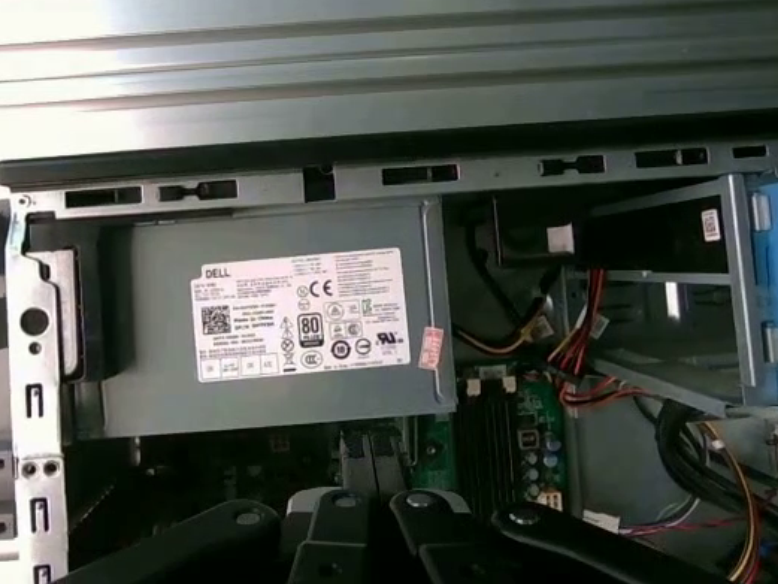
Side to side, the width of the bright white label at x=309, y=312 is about 4.2 cm.
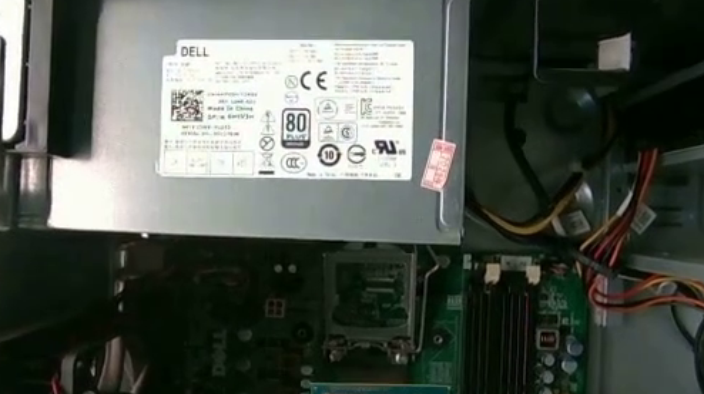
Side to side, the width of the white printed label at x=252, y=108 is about 4.1 cm.
